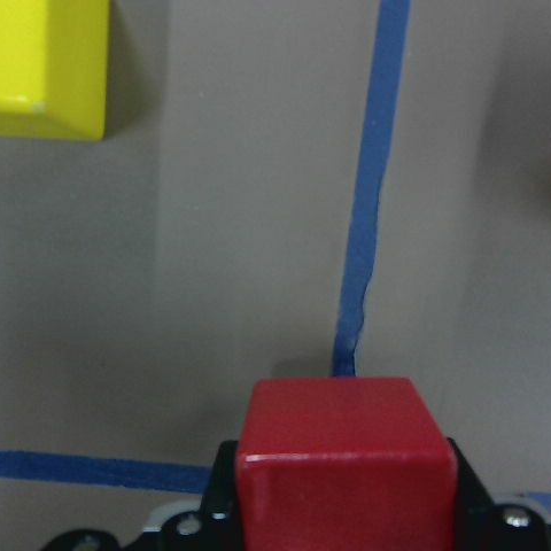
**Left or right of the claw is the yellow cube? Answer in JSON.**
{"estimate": "left"}

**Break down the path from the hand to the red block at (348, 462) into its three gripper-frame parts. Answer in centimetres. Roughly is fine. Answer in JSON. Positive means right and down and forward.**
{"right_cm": 0, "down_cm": -2, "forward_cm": -4}

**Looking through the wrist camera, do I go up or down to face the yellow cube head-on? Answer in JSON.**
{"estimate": "up"}

